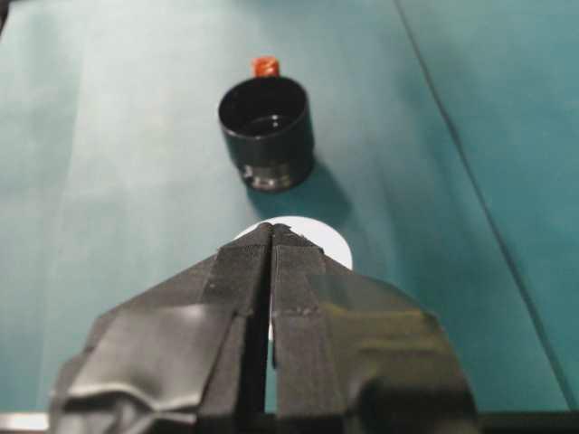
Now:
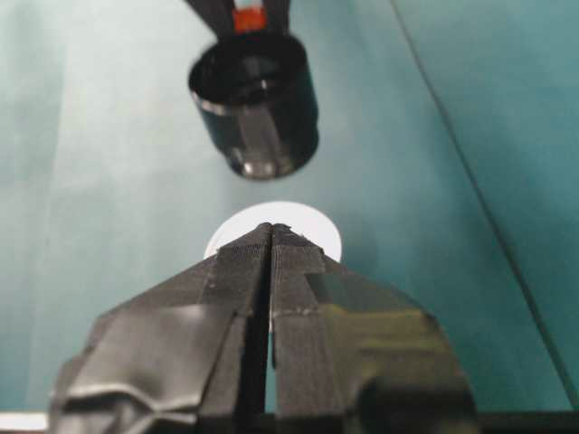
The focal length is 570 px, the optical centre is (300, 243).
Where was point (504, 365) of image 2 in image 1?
[507, 379]
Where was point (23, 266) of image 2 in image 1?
[35, 269]
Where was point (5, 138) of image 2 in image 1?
[20, 145]
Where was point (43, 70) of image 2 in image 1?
[60, 81]
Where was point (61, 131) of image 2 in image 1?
[75, 140]
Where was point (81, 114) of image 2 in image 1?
[96, 124]
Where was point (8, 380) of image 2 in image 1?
[18, 380]
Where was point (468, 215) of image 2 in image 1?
[473, 234]
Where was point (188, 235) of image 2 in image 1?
[200, 245]
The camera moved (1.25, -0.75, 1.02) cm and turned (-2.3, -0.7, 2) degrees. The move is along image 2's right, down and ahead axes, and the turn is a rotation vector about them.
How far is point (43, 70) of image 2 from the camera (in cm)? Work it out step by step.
Match in image 1: (60, 81)
Lens distortion: small
Corrected for the turn = (60, 81) rotated by (2.3, 0.7, -2) degrees = (59, 65)
Disparity in x = 59 - 43 = 16 px
Pixels from centre = 59 - 300 = -241 px
Depth = (focal length * move right - pixels from centre * move ahead) / disparity = (570 * 1.25 - (-241) * 1.02) / 16 = (712.5 - (-245.82)) / 16 = 958.32 / 16 = 59.9 cm
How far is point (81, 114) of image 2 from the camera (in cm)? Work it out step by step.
Match in image 1: (96, 124)
Lens distortion: small
Corrected for the turn = (96, 124) rotated by (2.3, 0.7, -2) degrees = (98, 108)
Disparity in x = 98 - 81 = 17 px
Pixels from centre = 98 - 300 = -202 px
Depth = (focal length * move right - pixels from centre * move ahead) / disparity = (570 * 1.25 - (-202) * 1.02) / 17 = (712.5 - (-206.04)) / 17 = 918.54 / 17 = 54.0 cm
